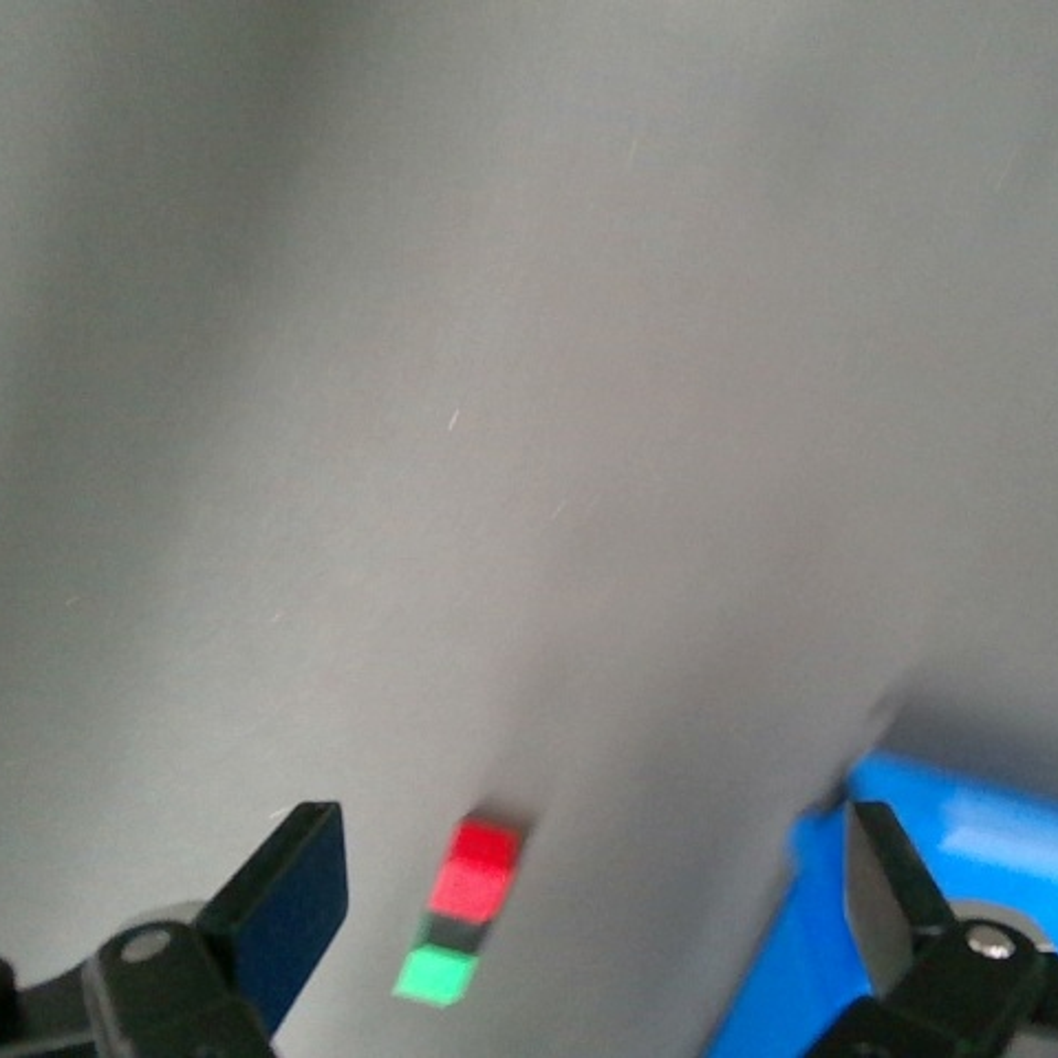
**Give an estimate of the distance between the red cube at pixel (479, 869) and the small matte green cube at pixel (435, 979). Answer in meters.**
roughly 0.096m

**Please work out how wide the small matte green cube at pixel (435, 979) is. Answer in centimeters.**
roughly 4.1cm

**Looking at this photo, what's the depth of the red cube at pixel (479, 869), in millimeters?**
roughly 493mm

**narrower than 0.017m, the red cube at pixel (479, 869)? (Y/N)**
N

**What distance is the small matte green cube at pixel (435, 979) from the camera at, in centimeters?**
roughly 52.7cm

